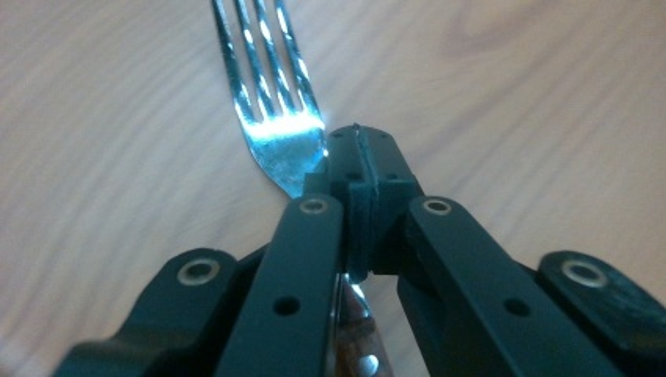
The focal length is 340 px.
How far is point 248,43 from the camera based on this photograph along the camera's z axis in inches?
4.05

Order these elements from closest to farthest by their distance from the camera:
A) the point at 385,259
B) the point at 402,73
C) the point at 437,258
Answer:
the point at 437,258
the point at 385,259
the point at 402,73

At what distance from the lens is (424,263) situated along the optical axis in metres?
0.069

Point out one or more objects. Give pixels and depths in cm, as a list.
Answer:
- wooden tray [509, 95]: 11.9 cm
- steel fork [270, 118]: 10.2 cm

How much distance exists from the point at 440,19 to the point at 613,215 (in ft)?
0.315

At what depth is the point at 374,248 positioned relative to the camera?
3.29 inches

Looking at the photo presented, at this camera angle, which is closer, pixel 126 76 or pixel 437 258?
pixel 437 258

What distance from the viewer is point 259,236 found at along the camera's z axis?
0.328 ft

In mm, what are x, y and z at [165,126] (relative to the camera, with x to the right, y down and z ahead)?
(-48, -18, 97)

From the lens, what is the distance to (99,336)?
3.56 inches

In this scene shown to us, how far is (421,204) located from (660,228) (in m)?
0.117

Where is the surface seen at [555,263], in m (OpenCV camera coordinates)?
(0.042, 0.014, 0.064)

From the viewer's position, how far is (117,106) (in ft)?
0.312

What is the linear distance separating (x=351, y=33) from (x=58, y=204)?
0.098m

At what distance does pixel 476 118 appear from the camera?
0.116m

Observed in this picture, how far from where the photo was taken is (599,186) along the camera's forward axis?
0.407 ft

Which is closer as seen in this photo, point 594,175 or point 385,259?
point 385,259

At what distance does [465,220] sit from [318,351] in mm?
44
